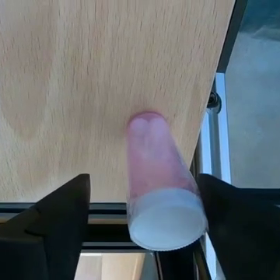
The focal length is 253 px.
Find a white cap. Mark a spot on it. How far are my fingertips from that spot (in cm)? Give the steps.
Where the fingertips would meet: at (143, 186), depth: about 11.0 cm
White cap: at (168, 220), depth: about 8.1 cm
Forward = object depth - fingertip depth = 8.1 - 11.0 = -2.9 cm
Right of the fingertips: about 0.5 cm
Down from the fingertips: about 0.6 cm
Straight-line distance = sqrt(forward^2 + right^2 + down^2) = sqrt((-2.9)^2 + 0.5^2 + 0.6^2) = 3.0 cm
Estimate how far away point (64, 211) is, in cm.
7.4
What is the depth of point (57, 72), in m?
0.12
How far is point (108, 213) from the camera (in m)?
0.18
